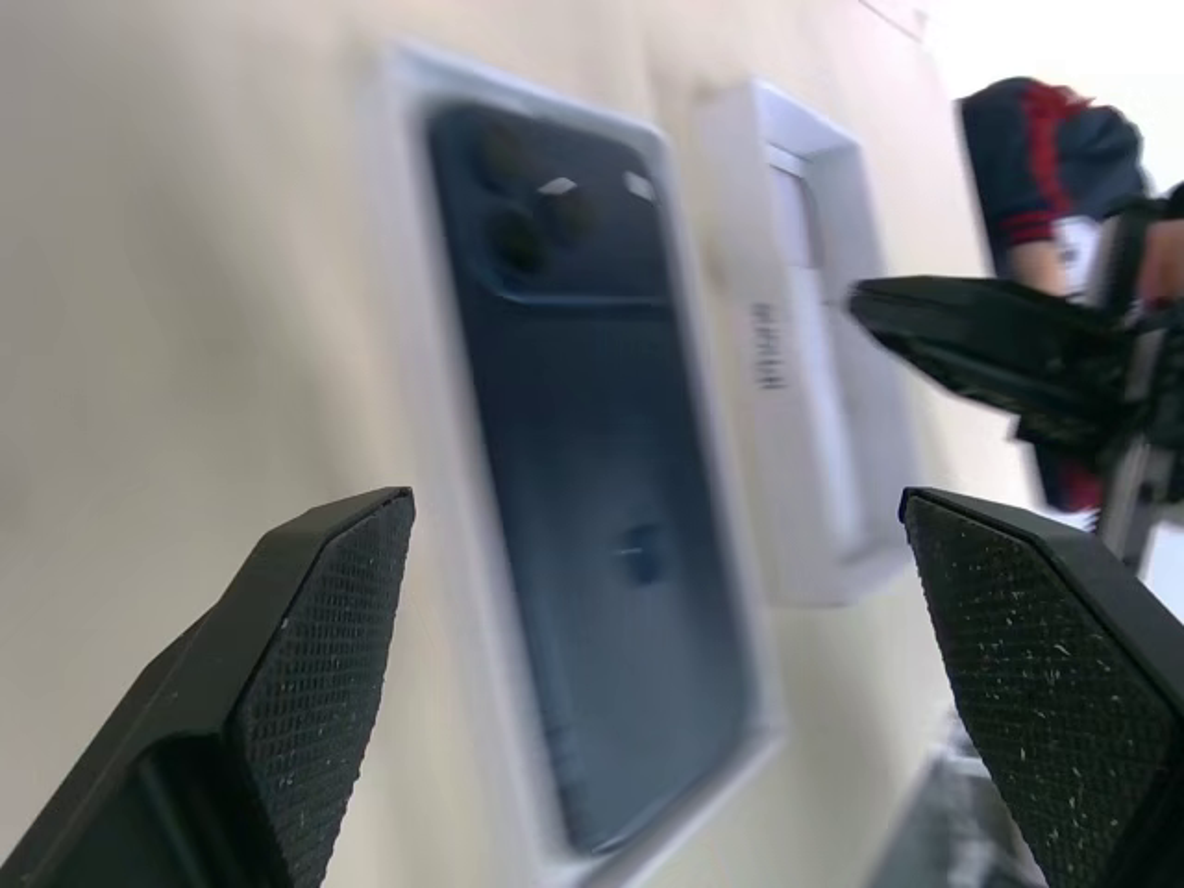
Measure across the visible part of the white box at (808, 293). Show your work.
True size ≈ 19.5 cm
Edge pixels: (780, 92), (852, 601)
Size in the image = √((852 − 780)² + (601 − 92)²) = 514 px
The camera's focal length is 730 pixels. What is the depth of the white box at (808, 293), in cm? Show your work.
Distance = focal length × true size ÷ size in the image = 730 × 19.5 ÷ 514 = 27.7 cm
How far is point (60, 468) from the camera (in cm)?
10.7
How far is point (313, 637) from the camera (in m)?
0.069
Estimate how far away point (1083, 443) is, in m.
0.198
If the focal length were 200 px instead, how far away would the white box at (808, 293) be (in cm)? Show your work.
Distance = focal length × true size ÷ size in the image = 200 × 19.5 ÷ 514 = 7.6 cm
